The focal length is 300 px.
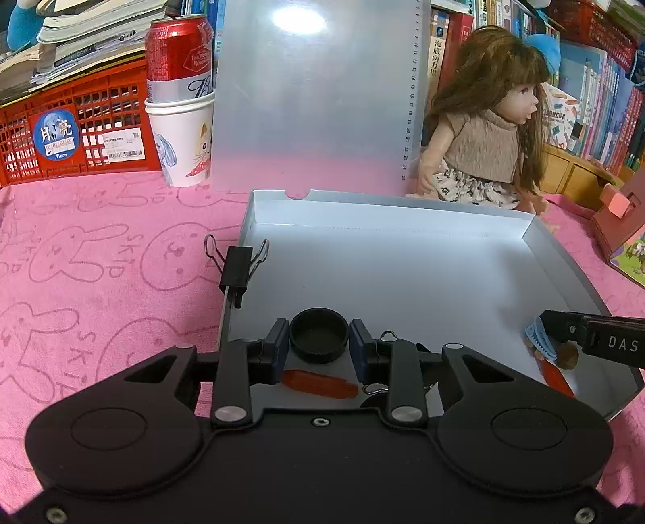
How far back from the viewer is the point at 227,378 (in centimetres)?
7.3

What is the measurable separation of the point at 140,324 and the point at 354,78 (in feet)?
0.95

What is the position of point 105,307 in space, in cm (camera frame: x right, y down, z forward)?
(-14.9, 3.7, 16.7)

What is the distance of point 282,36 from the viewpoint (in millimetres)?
245

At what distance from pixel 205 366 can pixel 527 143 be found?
1.253ft

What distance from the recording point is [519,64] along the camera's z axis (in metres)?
0.20

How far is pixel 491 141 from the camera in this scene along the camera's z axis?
0.928 ft

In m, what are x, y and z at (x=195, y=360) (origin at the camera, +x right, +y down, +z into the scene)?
(-0.040, 0.034, 0.087)

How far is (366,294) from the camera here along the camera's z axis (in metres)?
0.20

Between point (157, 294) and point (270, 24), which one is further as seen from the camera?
point (270, 24)

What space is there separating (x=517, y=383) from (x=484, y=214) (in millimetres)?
240

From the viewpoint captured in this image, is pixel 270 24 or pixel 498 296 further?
pixel 270 24

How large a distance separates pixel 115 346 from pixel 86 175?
0.29 meters

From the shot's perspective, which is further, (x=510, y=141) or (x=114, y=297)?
(x=510, y=141)

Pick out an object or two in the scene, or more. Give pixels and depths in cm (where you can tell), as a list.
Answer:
- paper cup (182,117): 23.9 cm
- red basket (73,133)
- black cap (319,341): 16.4 cm
- black binder clip (237,266): 16.5 cm
- frosted clipboard (315,101): 27.6 cm
- white box (403,226): 25.6 cm

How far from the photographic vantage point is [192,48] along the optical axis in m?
0.20

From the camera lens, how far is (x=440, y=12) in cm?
26.2

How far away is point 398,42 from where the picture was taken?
25.4cm
